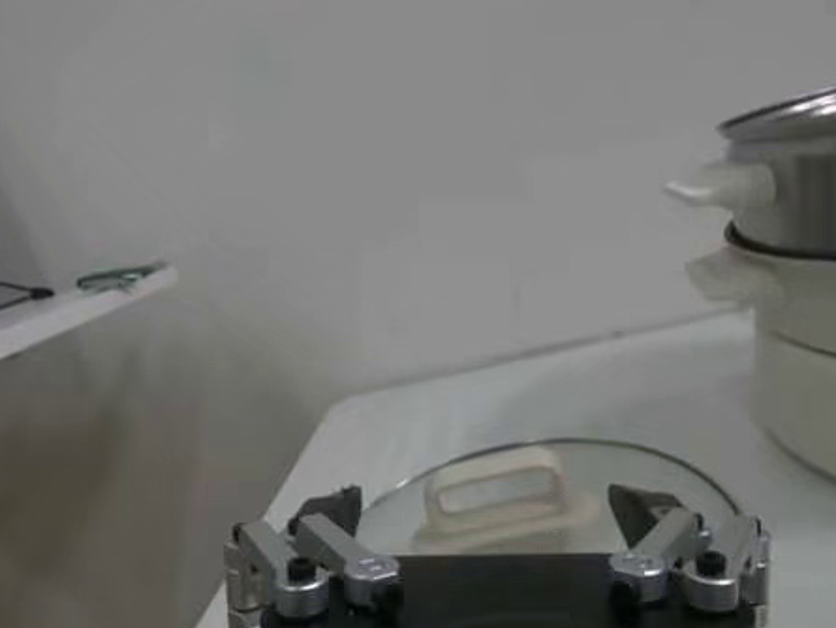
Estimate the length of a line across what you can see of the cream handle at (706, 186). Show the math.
Physical size ≈ 6.8 cm
Endpoints: (665, 186), (774, 186)
Size in pixels = 774 − 665 = 109 px
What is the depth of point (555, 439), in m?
0.526
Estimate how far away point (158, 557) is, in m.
0.859
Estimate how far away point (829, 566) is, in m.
0.319
